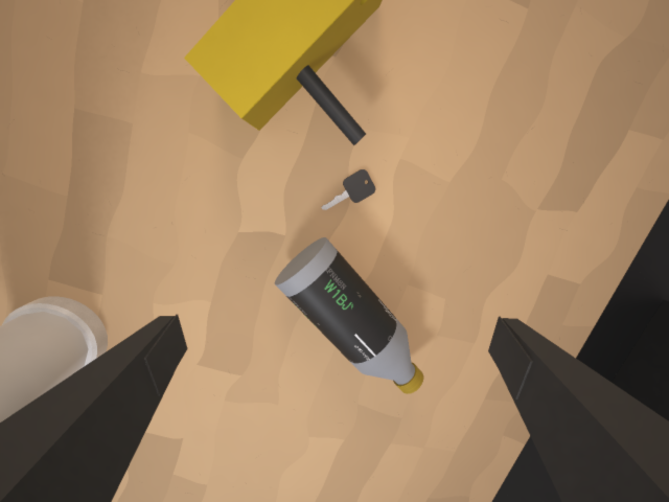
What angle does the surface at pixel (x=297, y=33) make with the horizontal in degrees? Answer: 0
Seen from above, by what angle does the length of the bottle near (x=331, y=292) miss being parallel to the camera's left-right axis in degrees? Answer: 50
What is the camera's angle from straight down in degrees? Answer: 16
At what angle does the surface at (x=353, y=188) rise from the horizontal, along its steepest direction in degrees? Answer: 0
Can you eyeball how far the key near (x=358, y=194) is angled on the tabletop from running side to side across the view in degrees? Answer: 30
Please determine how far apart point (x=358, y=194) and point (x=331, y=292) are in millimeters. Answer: 103
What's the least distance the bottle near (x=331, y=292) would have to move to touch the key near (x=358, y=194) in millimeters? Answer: 29
